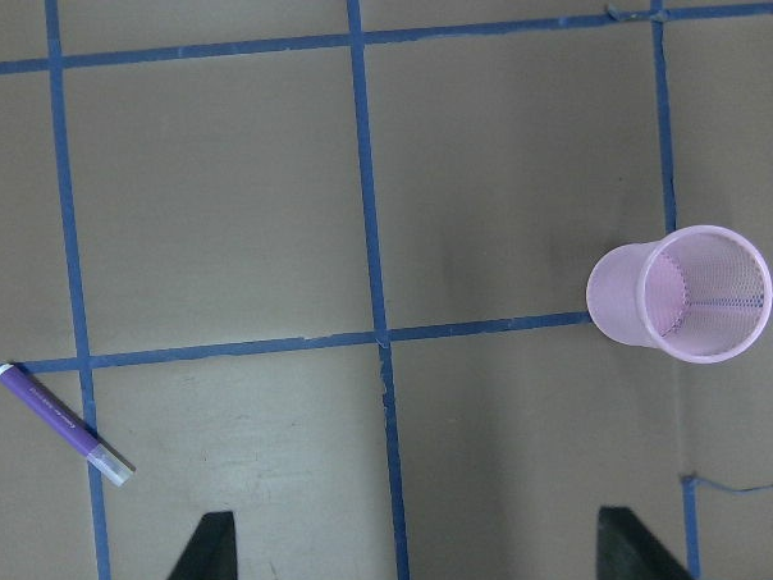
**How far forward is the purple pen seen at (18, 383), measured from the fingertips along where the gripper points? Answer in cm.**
30.4 cm

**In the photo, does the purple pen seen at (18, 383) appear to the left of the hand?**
Yes

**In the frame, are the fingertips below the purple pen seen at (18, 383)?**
Yes

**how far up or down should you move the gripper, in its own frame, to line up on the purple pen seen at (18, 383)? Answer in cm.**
Down by 3.6 cm

